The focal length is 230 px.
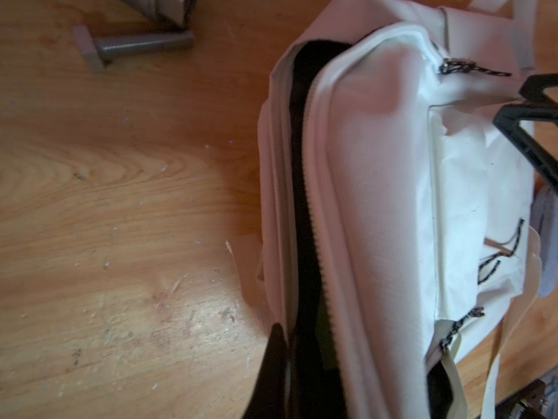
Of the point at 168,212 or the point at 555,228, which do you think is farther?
the point at 555,228

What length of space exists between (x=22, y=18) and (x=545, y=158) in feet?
1.131

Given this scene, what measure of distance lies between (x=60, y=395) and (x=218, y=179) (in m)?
0.177

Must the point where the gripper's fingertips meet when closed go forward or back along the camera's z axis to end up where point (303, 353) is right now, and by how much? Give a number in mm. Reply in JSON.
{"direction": "back", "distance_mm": 20}

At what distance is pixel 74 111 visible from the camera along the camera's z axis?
0.493ft

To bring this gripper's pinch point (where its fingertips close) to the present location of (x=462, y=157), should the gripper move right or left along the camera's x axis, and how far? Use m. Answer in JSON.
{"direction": "right", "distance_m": 0.132}

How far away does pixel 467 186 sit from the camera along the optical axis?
0.559 ft

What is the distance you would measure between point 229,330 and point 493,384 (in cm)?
48.1

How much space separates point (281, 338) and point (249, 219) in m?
0.125

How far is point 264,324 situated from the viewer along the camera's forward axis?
0.222 meters

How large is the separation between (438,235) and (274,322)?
136 millimetres

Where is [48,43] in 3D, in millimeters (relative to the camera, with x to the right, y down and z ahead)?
(-137, -92, 141)

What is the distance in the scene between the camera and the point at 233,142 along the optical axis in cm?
18.7

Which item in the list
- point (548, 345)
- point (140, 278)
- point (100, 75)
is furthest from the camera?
point (548, 345)

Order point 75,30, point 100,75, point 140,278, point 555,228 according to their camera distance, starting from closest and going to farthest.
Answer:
1. point 75,30
2. point 100,75
3. point 140,278
4. point 555,228

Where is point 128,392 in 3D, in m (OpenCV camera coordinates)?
(-0.115, 0.131, 0.189)

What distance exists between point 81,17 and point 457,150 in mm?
261

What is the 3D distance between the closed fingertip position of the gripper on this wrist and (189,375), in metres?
0.156

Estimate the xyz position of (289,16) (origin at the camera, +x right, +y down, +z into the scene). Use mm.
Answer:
(9, -148, 187)

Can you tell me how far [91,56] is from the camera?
0.136 m

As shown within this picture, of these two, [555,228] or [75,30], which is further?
[555,228]

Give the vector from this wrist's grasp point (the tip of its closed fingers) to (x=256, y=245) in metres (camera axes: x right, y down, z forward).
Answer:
(-0.021, -0.018, 0.111)

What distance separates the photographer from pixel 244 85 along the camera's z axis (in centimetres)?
18.3

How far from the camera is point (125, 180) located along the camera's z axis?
166 millimetres

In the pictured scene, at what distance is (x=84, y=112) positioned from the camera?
0.499 ft

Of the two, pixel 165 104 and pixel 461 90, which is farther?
pixel 461 90

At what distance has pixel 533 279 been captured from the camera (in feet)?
1.096
